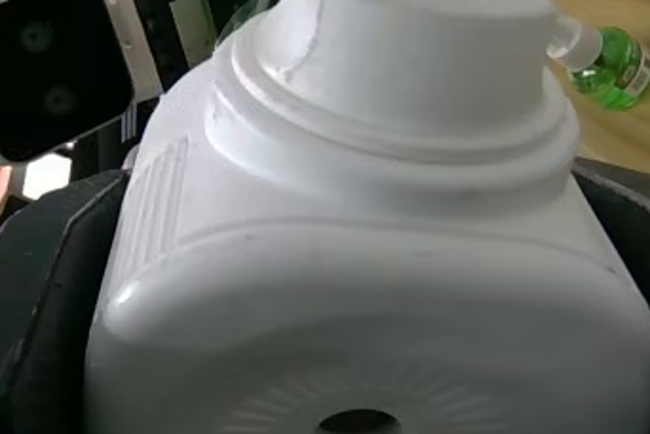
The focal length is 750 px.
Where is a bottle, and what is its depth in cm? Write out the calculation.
Location: (611, 65)
Edge pixels: (580, 93), (617, 28)
Span in pixels = sqrt((617 - 580)**2 + (93 - 28)**2) = 75 px
True span ~ 4.5 cm
Distance from the camera = focal length * true span / span in pixels = 750 * 4.5 / 75 = 45.0 cm
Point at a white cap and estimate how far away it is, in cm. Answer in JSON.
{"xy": [573, 46], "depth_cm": 44.5}
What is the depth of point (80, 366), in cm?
7.2
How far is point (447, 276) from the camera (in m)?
0.063
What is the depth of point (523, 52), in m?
0.065
